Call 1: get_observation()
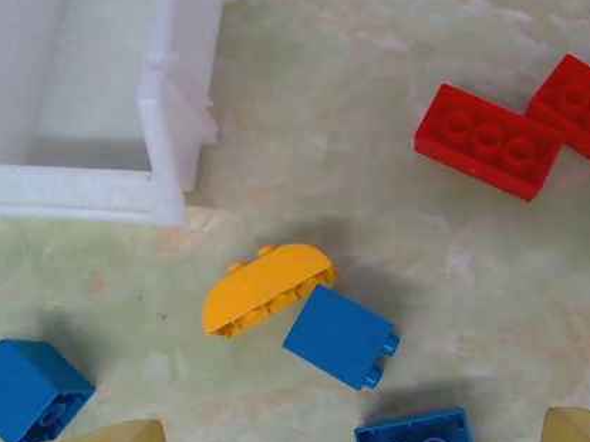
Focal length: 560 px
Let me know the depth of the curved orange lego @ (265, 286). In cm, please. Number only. 24.8
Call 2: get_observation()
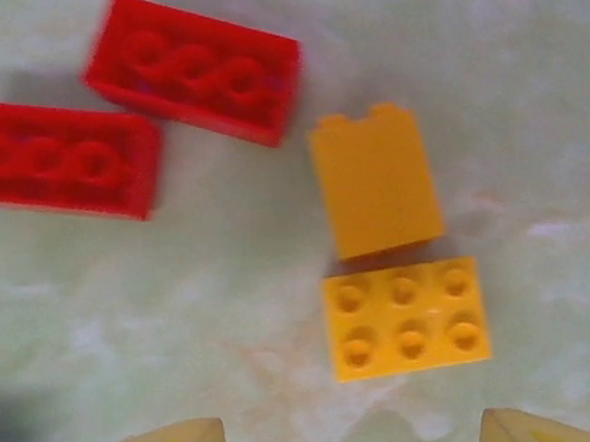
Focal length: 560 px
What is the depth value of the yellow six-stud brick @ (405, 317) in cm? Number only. 16.8
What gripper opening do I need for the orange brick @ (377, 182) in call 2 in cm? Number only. 3.2
